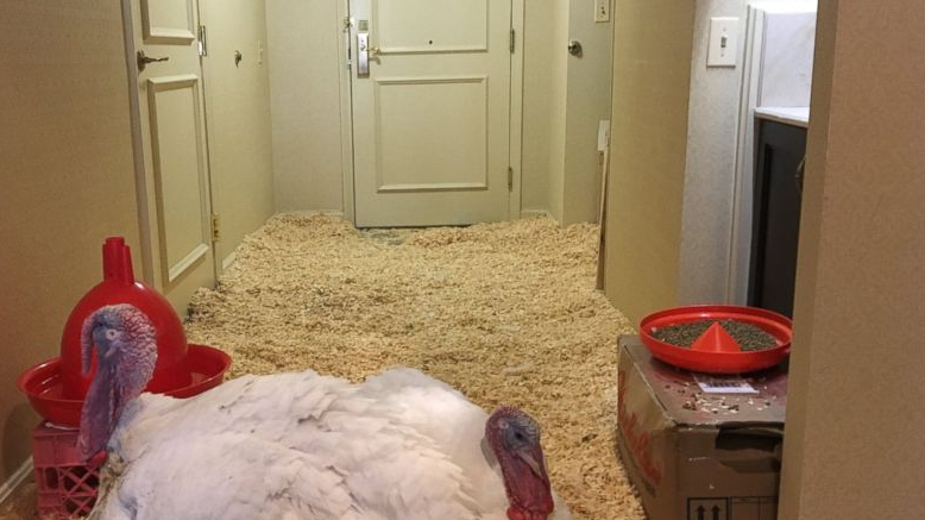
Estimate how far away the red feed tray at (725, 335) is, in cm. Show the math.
Opposite edges: (640, 339), (792, 339)
True span ~ 35.2 cm
Span in the image = 792 - 640 = 152 px
Focal length ~ 960 px
Distance = focal length * true span / span in the image = 960 * 35.2 / 152 = 222.3 cm
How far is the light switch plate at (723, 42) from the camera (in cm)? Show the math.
Opposite edges: (724, 16), (721, 68)
True span ~ 14.6 cm
Span in the image = sqrt((724 - 721)**2 + (68 - 16)**2) = 52 px
Distance = focal length * true span / span in the image = 960 * 14.6 / 52 = 269.5 cm
